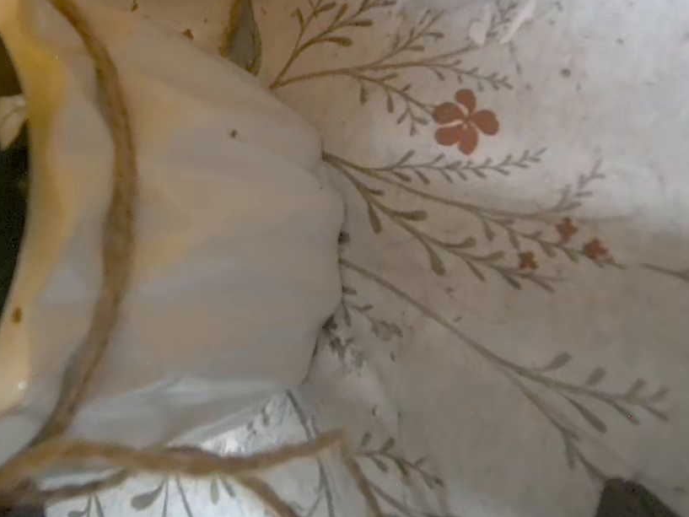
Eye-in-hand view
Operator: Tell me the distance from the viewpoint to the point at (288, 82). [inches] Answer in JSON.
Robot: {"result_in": 5.9}
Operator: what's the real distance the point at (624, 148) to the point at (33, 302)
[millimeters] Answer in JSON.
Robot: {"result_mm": 108}
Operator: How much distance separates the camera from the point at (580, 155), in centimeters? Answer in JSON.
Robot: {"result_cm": 11.7}
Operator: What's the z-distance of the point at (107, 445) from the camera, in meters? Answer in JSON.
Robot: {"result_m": 0.093}
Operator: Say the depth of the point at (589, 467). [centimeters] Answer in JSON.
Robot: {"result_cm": 11.6}
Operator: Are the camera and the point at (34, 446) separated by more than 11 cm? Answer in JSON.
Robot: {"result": false}
